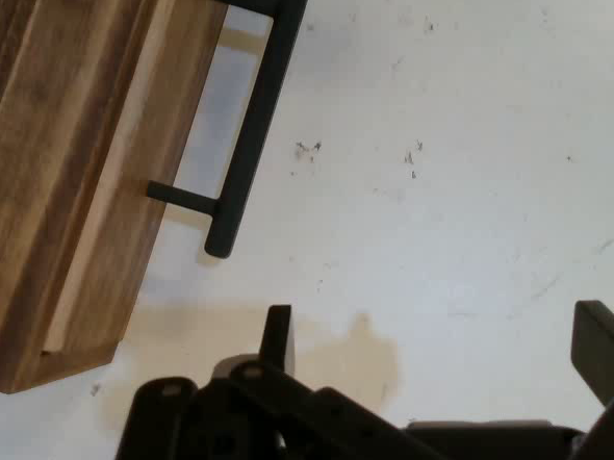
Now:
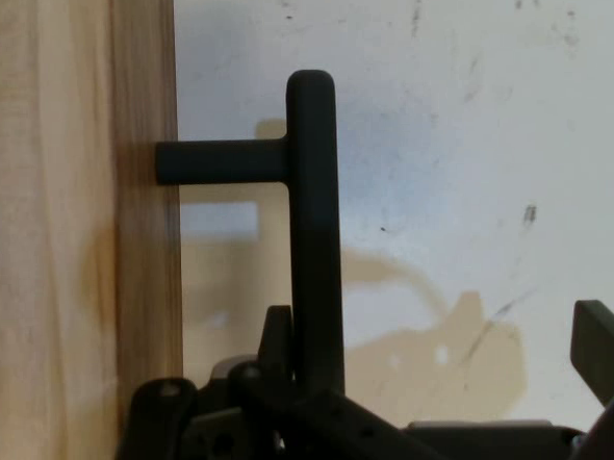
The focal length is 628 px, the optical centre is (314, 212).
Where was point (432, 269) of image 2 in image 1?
[593, 188]
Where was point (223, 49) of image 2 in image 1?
[504, 27]
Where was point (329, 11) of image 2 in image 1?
[572, 23]
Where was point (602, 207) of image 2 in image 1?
out of view
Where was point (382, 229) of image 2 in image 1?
[569, 155]
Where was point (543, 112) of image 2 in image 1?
out of view
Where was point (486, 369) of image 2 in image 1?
[610, 257]
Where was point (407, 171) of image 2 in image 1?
[593, 126]
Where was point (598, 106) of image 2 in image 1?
out of view
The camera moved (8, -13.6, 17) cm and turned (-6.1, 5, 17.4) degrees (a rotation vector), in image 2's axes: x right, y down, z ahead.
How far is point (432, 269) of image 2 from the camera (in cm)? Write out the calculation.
Match in image 1: (593, 188)
Lens distortion: small
With the camera's turn undone = (593, 188) rotated by (6.1, -5, -17.4) degrees = (505, 50)
Parallax in y = 50 - 269 = -219 px
Pixels from centre = 50 - 212 = -162 px
Depth = (focal length × move down - pixels from centre × move ahead) / parallax = (628 × (-13.6) - (-162) × 17) / (-219) = (-8540.8 - (-2754)) / (-219) = -5786.8 / (-219) = 26.4 cm
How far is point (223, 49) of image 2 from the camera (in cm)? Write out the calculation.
Match in image 1: (504, 27)
Lens distortion: small
With the camera's turn undone = (504, 27) rotated by (6.1, -5, -17.4) degrees = (378, -85)
Parallax in x = 378 - 223 = 155 px
Pixels from centre = 378 - 314 = 64 px
Depth = (focal length × move right - pixels from centre × move ahead) / parallax = (628 × 8 - 64 × 17) / 155 = (5024 - 1088) / 155 = 3936 / 155 = 25.4 cm
